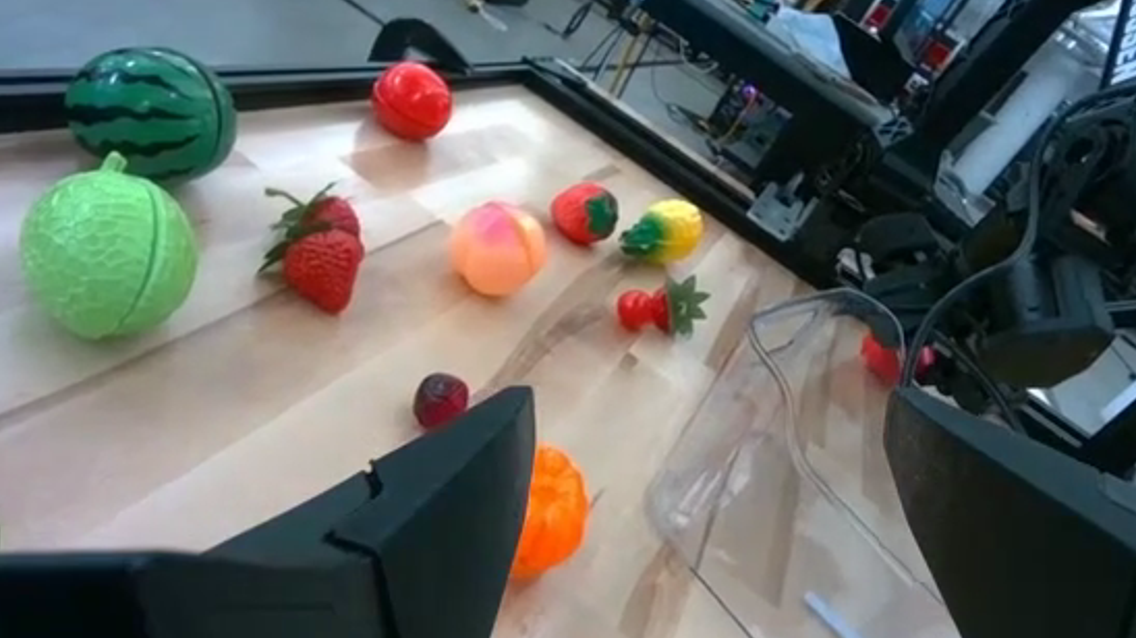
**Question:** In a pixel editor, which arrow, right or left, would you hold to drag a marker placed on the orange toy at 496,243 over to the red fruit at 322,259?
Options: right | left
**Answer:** left

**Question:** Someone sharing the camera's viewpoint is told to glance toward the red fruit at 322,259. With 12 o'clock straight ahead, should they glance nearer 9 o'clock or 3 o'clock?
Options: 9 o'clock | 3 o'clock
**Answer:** 9 o'clock

